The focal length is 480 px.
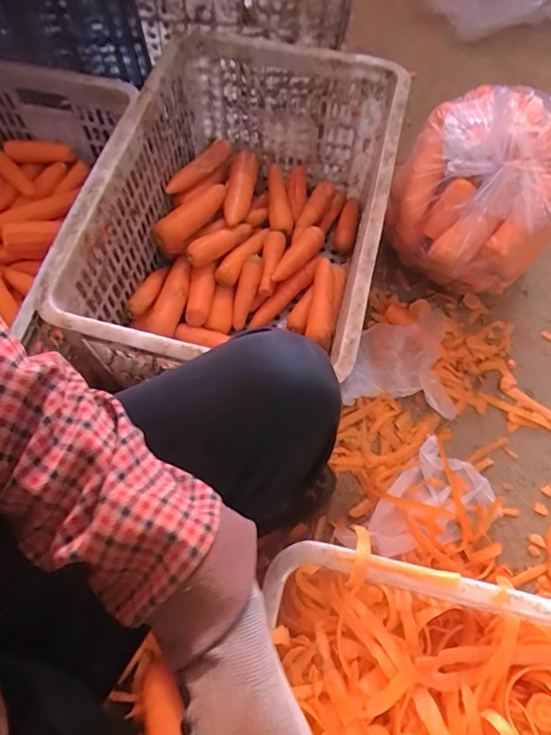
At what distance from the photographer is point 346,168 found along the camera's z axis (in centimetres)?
82.2

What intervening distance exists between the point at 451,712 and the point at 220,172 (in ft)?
2.58

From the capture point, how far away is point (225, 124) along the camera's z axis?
78.8cm

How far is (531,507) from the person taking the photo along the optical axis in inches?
27.81

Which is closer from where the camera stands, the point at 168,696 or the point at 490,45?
the point at 168,696

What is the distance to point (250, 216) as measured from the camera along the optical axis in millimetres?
769

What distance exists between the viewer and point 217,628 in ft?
0.82

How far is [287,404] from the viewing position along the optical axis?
35.3cm

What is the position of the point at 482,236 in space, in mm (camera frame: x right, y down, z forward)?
(269, -170, 617)

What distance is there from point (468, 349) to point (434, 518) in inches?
11.13

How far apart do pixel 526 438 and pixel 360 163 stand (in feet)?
1.72

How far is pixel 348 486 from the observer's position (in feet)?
2.37

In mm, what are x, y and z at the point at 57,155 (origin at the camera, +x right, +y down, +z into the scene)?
(-335, -326, 732)

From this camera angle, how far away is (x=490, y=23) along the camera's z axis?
3.505 feet

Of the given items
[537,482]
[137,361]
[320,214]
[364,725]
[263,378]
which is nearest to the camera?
[263,378]

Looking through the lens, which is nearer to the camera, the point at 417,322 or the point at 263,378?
the point at 263,378

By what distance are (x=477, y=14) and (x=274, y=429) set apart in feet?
3.91

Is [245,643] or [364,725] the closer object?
[245,643]

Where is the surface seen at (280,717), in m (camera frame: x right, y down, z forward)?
(0.003, 0.178, 0.242)

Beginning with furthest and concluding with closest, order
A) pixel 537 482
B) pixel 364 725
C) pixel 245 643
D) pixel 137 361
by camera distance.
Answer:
pixel 537 482
pixel 137 361
pixel 364 725
pixel 245 643

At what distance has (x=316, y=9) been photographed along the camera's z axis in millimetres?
679

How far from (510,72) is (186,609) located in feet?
4.33

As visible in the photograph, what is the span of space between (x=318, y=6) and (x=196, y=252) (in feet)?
1.26
